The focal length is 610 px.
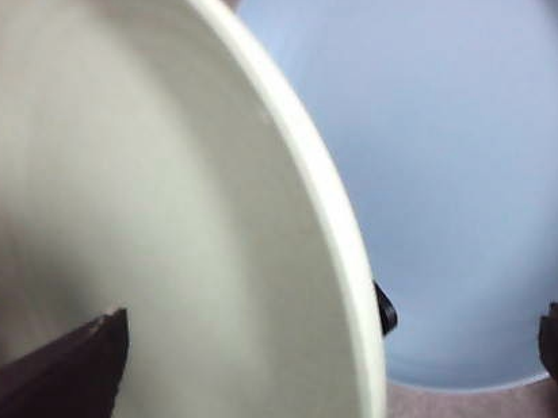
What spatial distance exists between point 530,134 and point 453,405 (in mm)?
144

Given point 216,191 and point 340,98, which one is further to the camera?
point 340,98

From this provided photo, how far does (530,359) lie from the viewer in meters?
0.215

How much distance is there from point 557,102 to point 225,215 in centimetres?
12.5

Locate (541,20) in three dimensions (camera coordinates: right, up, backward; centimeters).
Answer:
(9.4, 6.8, -21.3)

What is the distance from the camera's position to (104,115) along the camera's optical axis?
7.86 inches

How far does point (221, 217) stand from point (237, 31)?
55 millimetres

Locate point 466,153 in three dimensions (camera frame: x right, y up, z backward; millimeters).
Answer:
(73, 22, -235)

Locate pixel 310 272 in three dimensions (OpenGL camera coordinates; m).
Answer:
(0.008, -0.015, -0.146)

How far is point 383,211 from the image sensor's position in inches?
10.18

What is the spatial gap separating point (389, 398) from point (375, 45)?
16.4 cm

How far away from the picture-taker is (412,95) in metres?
0.248

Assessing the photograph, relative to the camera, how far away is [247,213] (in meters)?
0.168

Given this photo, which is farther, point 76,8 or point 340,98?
point 340,98

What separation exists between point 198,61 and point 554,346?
0.362ft

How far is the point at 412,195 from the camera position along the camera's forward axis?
0.822 ft

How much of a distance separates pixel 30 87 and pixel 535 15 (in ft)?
0.584

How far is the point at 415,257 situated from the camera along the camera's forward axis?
0.251 metres

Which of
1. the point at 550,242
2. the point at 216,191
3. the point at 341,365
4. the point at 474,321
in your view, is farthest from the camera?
the point at 474,321

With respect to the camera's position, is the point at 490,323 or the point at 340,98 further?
the point at 340,98

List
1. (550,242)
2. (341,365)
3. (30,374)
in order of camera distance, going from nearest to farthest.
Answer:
(30,374) < (341,365) < (550,242)

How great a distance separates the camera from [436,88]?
24.2 cm

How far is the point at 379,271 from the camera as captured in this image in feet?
0.858
